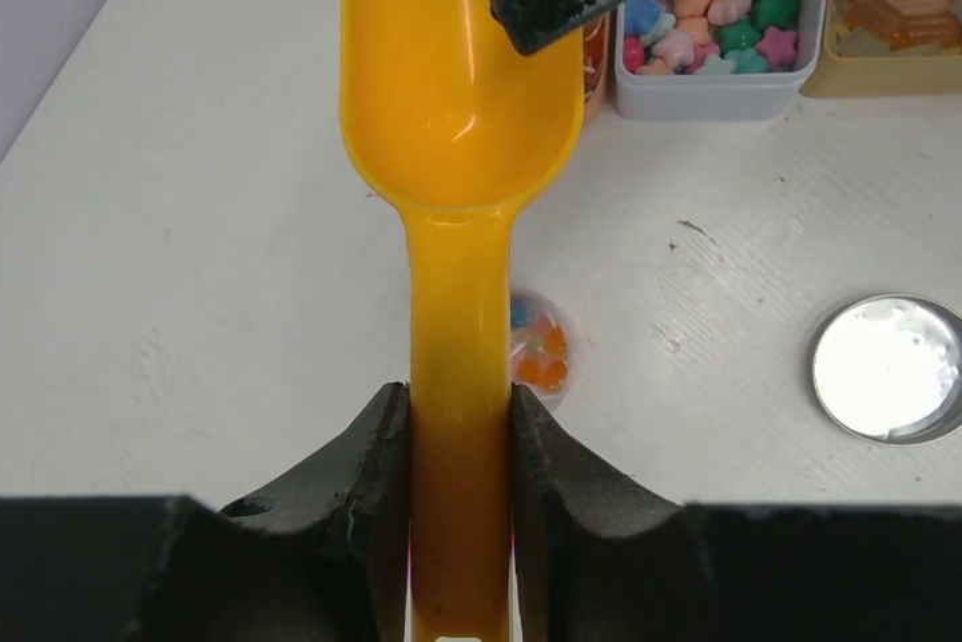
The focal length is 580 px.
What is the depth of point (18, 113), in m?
0.49
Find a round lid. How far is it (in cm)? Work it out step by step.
Position in the image: (898, 368)
Edge pixels: (898, 294), (898, 444)
Span in pixels = 444 - 294 = 150 px
Real span ≈ 8.5 cm
Distance = focal length × real span / span in pixels = 580 × 8.5 / 150 = 32.9 cm
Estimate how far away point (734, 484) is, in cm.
35.3
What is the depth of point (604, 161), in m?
0.37
